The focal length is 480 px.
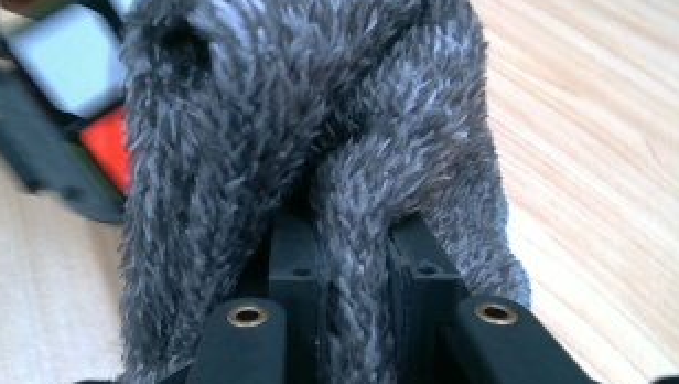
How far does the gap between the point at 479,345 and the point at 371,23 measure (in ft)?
0.183

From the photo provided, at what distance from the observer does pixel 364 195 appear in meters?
0.084

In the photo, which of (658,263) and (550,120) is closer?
(658,263)

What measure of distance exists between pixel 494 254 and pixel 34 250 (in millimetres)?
184

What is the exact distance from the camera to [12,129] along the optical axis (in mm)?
95

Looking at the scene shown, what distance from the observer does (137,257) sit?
0.083 metres

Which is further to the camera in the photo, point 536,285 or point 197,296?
point 536,285

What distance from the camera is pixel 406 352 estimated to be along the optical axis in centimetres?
7.6

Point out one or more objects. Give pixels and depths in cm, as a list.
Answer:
- grey fuzzy cloth (320, 146): 8.9 cm

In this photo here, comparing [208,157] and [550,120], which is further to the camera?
[550,120]

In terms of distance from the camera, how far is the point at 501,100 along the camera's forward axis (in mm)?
284

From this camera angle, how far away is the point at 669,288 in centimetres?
20.7

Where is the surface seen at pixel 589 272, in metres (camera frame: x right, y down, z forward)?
(0.105, 0.034, 0.209)

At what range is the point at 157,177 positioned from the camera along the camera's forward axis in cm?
8.0

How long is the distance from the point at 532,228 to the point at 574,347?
5.6cm

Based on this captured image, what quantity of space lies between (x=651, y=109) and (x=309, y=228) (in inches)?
10.95

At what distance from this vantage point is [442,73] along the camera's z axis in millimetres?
92

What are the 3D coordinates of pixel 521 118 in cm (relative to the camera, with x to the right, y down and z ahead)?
(10.0, -4.1, 27.4)
